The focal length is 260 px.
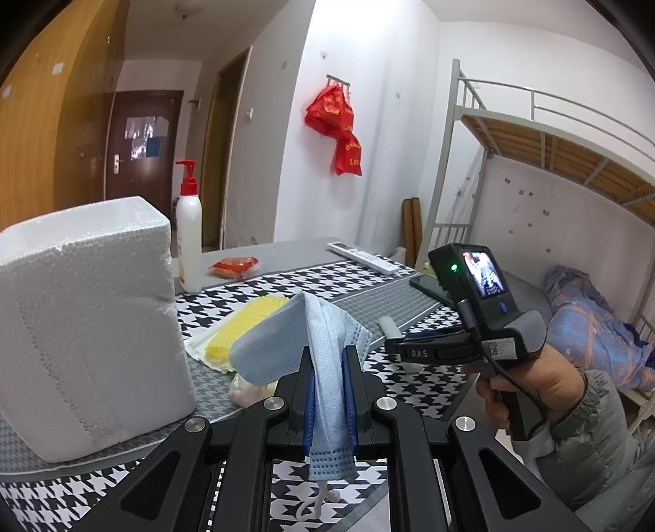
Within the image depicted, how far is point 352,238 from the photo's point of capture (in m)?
2.029

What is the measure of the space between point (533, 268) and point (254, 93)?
2.649 m

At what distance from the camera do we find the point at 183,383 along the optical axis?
159 millimetres

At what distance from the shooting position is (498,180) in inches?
73.18

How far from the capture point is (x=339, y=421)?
0.084m

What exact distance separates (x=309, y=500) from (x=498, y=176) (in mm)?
2521

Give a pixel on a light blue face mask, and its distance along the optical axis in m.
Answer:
(277, 343), 0.141 m

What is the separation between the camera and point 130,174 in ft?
8.562

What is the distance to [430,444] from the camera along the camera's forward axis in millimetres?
57

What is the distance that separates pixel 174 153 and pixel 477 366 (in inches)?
157.32

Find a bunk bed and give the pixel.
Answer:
(557, 137)

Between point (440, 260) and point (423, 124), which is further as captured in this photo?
point (423, 124)

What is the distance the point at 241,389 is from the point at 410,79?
99.22 inches

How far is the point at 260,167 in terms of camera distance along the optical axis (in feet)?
5.146

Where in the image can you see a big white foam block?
(84, 322)

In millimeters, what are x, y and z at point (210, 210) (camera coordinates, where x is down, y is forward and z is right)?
(-637, 2619, -1289)

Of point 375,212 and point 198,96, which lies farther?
point 198,96

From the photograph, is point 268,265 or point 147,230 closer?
point 147,230

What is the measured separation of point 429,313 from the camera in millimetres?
417

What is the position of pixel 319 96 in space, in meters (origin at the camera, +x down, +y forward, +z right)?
(-1.009, 1.291, -0.049)

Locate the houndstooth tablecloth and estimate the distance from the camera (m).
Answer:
(411, 385), 0.250 m
